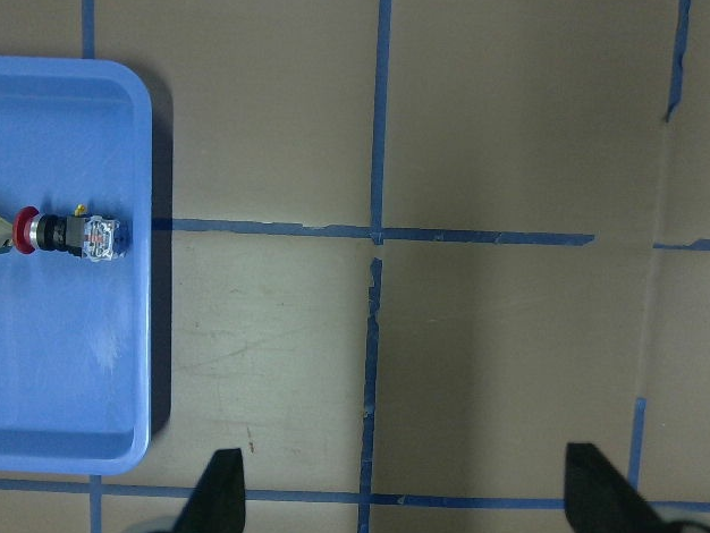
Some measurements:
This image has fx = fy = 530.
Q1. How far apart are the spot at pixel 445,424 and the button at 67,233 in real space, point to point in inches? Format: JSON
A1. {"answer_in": 13.8}

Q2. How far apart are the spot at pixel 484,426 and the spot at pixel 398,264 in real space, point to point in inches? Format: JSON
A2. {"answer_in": 6.4}

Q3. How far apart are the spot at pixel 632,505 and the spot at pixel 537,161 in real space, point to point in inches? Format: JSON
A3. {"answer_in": 14.4}

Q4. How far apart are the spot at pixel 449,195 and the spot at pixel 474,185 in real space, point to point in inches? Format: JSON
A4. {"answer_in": 0.9}

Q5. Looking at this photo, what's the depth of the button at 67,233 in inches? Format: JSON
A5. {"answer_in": 16.2}

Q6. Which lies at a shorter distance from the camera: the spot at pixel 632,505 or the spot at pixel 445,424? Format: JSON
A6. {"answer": "spot at pixel 632,505"}

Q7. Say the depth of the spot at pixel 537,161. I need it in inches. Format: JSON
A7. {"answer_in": 17.2}

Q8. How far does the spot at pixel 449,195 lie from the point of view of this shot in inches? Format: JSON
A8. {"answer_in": 17.3}

